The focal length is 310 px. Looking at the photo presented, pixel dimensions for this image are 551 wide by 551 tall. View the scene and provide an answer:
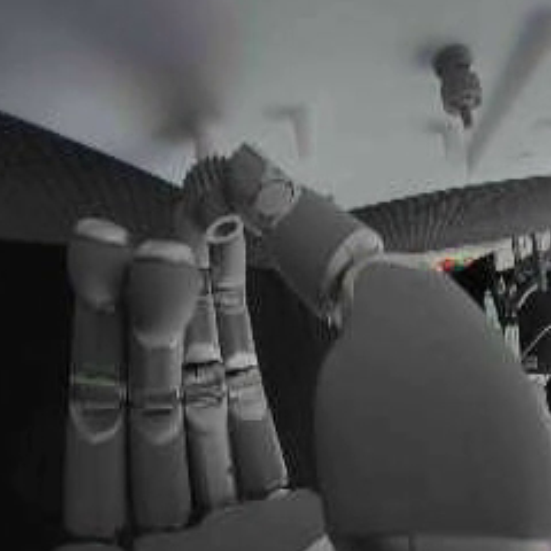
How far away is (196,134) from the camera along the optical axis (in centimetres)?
12.0

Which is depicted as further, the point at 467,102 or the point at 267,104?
the point at 267,104

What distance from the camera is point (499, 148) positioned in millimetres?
135

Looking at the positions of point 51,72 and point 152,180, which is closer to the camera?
point 51,72

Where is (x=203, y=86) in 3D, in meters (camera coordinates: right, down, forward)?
(-0.024, -0.050, 0.095)

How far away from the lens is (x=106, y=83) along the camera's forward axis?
8.2cm

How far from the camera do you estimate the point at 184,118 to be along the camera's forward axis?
109mm

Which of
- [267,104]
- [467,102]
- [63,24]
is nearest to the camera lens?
[63,24]

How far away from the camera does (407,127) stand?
0.13 metres

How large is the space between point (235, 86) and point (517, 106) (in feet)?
0.36

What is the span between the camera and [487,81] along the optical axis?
0.10 meters

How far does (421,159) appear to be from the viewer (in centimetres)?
16.8

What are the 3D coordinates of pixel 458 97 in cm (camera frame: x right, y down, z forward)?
(5.8, -4.7, 8.4)

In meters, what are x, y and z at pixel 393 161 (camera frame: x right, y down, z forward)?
(0.068, -0.054, 0.170)

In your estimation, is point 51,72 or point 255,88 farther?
point 255,88

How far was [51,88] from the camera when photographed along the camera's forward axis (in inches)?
2.94

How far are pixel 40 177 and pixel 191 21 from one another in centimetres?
10.6

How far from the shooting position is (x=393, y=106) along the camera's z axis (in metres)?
0.12

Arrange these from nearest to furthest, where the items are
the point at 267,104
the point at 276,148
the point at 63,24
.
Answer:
the point at 63,24
the point at 267,104
the point at 276,148

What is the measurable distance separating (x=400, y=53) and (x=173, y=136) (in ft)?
0.29

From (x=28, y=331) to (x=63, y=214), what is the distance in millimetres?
345

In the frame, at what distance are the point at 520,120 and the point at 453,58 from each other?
55 millimetres
